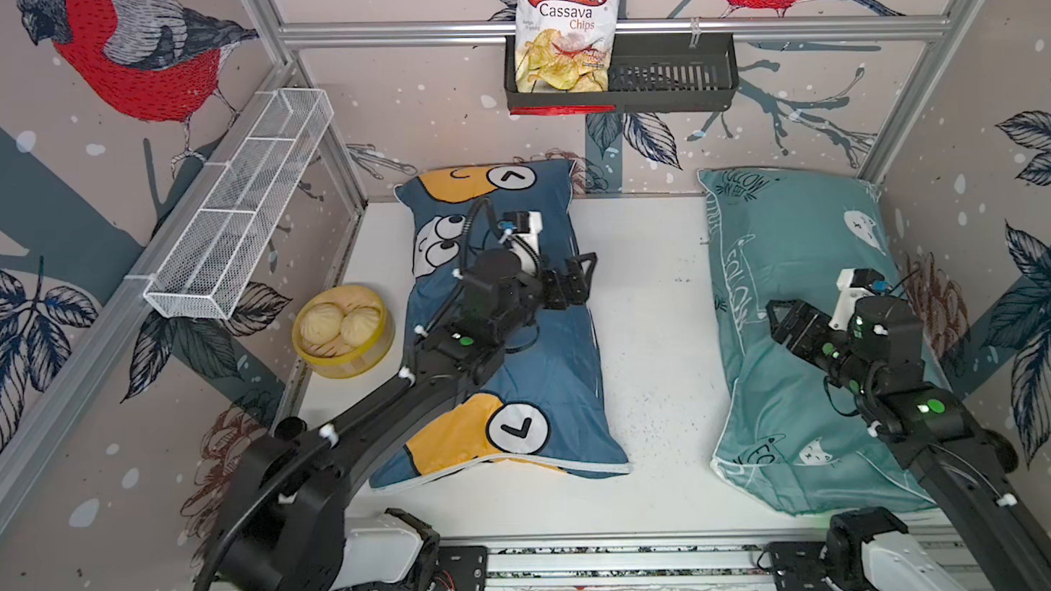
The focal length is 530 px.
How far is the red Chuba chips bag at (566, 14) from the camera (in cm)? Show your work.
Actual span ≈ 17.8 cm
Endpoints: (513, 14), (620, 14)
Span in pixels = 620 − 513 = 107 px
Distance = focal length × actual span / span in pixels = 530 × 17.8 / 107 = 88.2 cm
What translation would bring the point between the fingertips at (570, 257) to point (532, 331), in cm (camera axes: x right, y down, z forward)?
-5.1, 10.0, -8.9
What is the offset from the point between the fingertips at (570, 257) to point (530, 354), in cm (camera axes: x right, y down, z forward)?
-5.4, 13.3, -8.6
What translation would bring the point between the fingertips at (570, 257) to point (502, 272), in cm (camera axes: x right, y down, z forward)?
-7.6, 1.2, -19.7
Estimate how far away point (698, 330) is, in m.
1.001
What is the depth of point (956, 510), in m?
0.492
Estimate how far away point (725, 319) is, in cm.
99.0
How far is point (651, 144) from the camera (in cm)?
118.3
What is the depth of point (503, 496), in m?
0.831
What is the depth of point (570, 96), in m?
0.899
